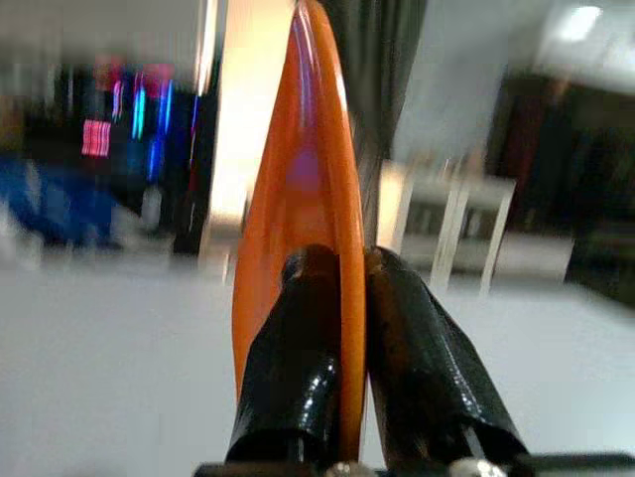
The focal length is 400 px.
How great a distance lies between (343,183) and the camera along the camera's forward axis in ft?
0.243

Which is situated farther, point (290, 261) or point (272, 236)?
point (272, 236)

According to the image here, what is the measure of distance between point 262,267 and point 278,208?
0.032 metres

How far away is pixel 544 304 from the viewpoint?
2.687 ft

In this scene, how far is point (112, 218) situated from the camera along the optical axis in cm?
87.1

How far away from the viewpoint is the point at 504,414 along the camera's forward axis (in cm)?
6.4

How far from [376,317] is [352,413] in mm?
16

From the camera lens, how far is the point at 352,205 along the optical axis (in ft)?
0.239

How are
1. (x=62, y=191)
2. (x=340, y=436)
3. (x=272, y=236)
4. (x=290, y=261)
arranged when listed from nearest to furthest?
1. (x=340, y=436)
2. (x=290, y=261)
3. (x=272, y=236)
4. (x=62, y=191)

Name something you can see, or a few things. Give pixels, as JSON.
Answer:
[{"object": "orange plate", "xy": [297, 210]}]

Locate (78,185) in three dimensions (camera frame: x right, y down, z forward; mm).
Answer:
(-501, -105, 842)

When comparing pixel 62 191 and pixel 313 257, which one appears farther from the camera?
pixel 62 191

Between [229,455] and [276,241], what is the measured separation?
10.1cm

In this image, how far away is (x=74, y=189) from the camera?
84.2 cm

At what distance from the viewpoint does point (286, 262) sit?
8.7 centimetres

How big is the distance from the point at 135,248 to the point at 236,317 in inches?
28.51

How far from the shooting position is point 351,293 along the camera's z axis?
0.067 meters

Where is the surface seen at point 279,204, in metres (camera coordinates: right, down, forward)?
(-0.015, -0.012, 0.153)
